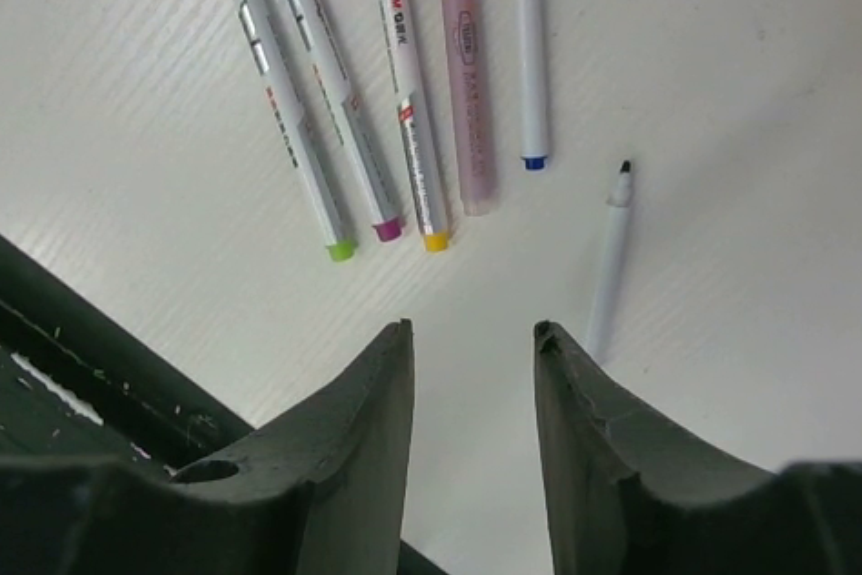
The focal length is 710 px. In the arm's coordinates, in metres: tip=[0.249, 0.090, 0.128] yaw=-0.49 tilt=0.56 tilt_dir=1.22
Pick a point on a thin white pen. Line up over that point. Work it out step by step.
Thin white pen: pixel (253, 13)
Going straight down, the gripper lands at: (503, 191)
Offset right in the image ≈ -0.084 m
Offset up in the image ≈ 0.063 m
Image right, in the arm's axes = (cos(yaw), sin(yaw)) = (cos(-0.49), sin(-0.49)) = (0.882, -0.471)
Image up, in the arm's axes = (-sin(yaw), cos(yaw)) = (0.471, 0.882)
Move = offset right × image right + offset up × image up = -0.084 × (0.882, -0.471) + 0.063 × (0.471, 0.882) = (-0.044, 0.095) m
New position = tip + move = (0.249, 0.090) + (-0.044, 0.095) = (0.205, 0.185) m
Length of the move = √((-0.044)² + 0.095²) = 0.105 m
Already lined up (within 0.02 m)? 0.105 ≥ 0.02, so no
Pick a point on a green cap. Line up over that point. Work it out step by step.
Green cap: pixel (342, 250)
Going straight down, the gripper lands at: (503, 191)
Offset right in the image ≈ -0.059 m
Offset up in the image ≈ -0.023 m
Image right, in the arm's axes = (cos(yaw), sin(yaw)) = (cos(-0.49), sin(-0.49)) = (0.882, -0.471)
Image up, in the arm's axes = (-sin(yaw), cos(yaw)) = (0.471, 0.882)
Move = offset right × image right + offset up × image up = -0.059 × (0.882, -0.471) + (-0.023) × (0.471, 0.882) = (-0.063, 0.008) m
New position = tip + move = (0.249, 0.090) + (-0.063, 0.008) = (0.186, 0.098) m
Length of the move = √((-0.063)² + 0.008²) = 0.064 m
Already lined up (within 0.02 m)? 0.064 ≥ 0.02, so no
